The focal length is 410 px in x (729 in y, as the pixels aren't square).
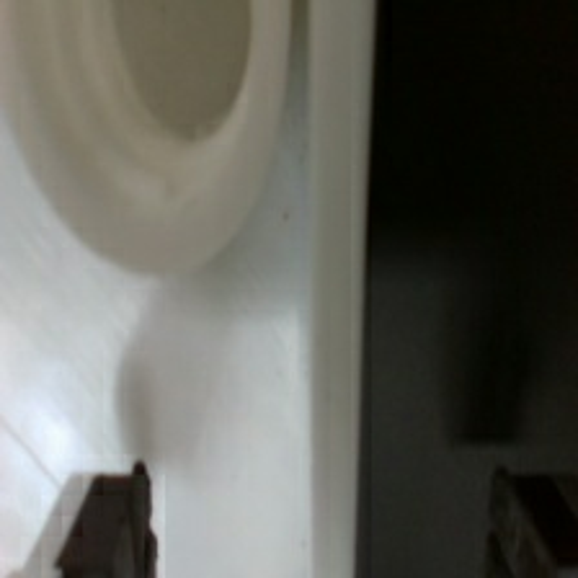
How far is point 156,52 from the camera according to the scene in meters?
0.071

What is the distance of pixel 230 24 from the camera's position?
0.070 meters

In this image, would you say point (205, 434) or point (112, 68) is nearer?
point (112, 68)

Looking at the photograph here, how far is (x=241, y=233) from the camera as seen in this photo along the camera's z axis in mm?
79

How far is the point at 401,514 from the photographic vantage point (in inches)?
3.74

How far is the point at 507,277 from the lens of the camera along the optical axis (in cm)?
8.1

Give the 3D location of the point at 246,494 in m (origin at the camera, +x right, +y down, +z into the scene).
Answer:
(-0.011, 0.027, 0.094)

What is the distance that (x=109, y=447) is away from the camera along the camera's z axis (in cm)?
9.1

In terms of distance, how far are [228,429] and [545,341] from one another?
2.66 inches

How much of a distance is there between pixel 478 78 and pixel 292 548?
0.228 ft

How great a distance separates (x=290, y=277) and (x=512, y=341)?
46 millimetres

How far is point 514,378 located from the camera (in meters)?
0.086

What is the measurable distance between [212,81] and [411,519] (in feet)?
0.229

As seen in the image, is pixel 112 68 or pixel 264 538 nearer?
pixel 112 68

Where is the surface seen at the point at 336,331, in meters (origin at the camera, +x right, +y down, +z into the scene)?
(0.009, 0.005, 0.084)

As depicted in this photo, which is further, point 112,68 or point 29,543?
point 29,543

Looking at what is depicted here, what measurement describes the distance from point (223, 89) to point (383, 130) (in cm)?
2.9

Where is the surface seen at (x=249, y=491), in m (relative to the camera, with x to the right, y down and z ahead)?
(-0.010, 0.027, 0.094)

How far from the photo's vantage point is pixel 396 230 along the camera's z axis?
7.9 centimetres

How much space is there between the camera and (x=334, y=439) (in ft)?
0.296

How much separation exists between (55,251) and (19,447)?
0.100ft
